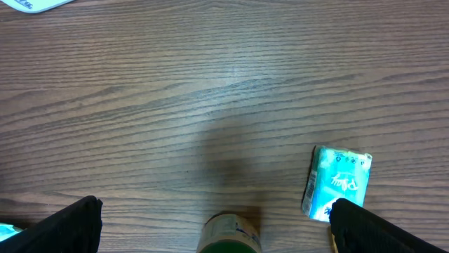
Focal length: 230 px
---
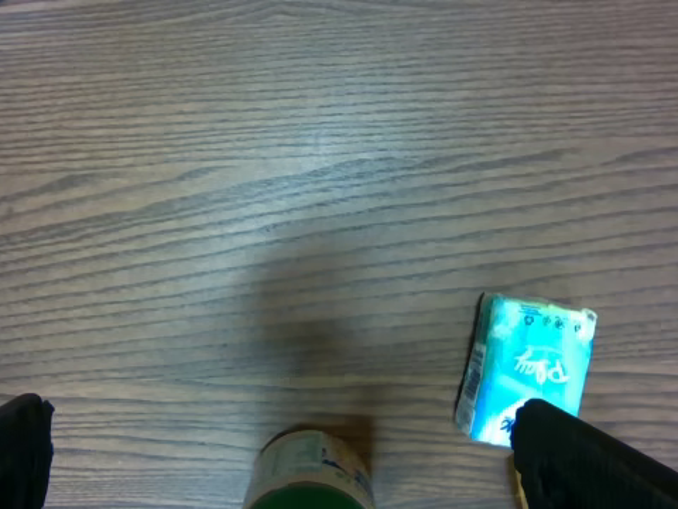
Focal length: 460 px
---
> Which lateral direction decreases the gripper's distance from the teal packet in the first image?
Right.
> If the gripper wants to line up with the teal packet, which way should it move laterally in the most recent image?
Right.
